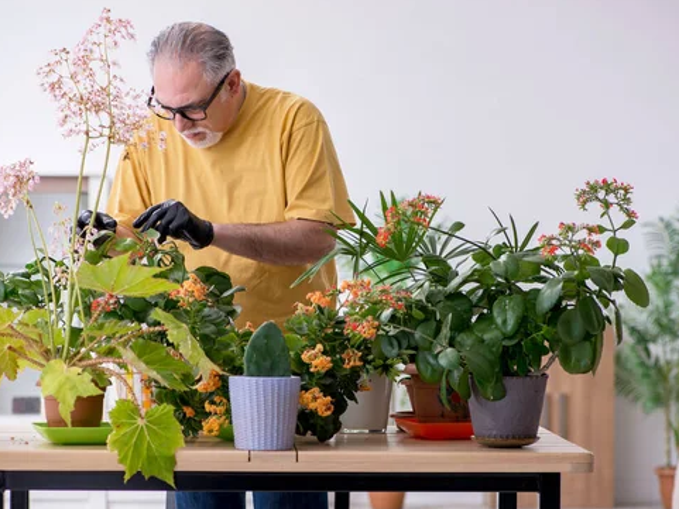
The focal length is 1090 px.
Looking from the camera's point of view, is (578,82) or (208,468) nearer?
(208,468)

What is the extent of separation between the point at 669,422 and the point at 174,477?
188 inches

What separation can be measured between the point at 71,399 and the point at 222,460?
0.22 meters

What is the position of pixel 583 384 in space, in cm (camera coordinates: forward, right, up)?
(561, 125, -67)

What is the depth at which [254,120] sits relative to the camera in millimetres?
2481

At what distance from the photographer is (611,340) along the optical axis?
577 cm

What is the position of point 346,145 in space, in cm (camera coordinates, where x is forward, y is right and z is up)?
(596, 4, 60)

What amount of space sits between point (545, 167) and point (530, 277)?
4.51 metres

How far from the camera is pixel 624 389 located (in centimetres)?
594

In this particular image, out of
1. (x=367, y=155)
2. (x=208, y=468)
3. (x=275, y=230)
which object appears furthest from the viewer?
(x=367, y=155)

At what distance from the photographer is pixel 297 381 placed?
1.55 metres

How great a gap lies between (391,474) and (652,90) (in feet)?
16.6

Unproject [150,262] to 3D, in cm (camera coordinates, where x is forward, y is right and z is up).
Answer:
(178, -31, -1)

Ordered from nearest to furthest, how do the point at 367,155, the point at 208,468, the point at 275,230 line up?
the point at 208,468
the point at 275,230
the point at 367,155

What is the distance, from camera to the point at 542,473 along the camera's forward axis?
153 centimetres

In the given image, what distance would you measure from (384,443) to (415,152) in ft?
14.5

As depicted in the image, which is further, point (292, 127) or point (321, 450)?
point (292, 127)

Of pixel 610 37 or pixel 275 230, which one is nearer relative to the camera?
pixel 275 230

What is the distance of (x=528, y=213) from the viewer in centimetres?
601

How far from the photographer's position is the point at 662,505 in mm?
5874

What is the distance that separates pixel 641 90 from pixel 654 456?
2.03m

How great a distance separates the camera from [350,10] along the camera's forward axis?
236 inches

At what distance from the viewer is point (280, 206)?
2453mm
